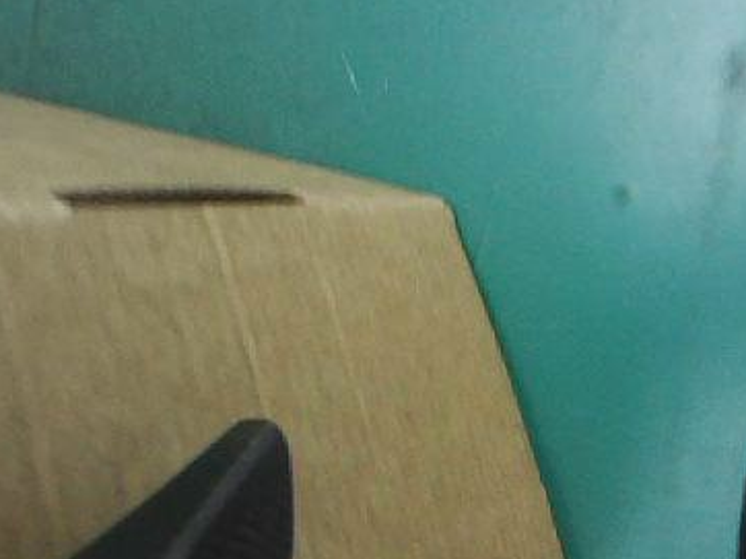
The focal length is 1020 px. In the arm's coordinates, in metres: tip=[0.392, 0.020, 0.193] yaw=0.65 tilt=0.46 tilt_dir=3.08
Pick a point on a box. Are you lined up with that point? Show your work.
Box: at (83, 291)
Where the gripper would land: (687, 341)
Error right in the picture ≈ -0.056 m
Error up in the picture ≈ 0.022 m
Picture right, in the arm's axes = (cos(yaw), sin(yaw)) = (cos(0.65), sin(0.65)) = (0.796, 0.605)
Picture up, in the arm's axes = (-sin(yaw), cos(yaw)) = (-0.605, 0.796)
Move = error right × picture right + error up × picture up = -0.056 × (0.796, 0.605) + 0.022 × (-0.605, 0.796) = (-0.058, -0.016) m
New position = tip + move = (0.392, 0.020) + (-0.058, -0.016) = (0.334, 0.004) m
Length of the move = √((-0.058)² + (-0.016)²) = 0.060 m
Lined up (within 0.02 m)? 0.060 ≥ 0.02, so no
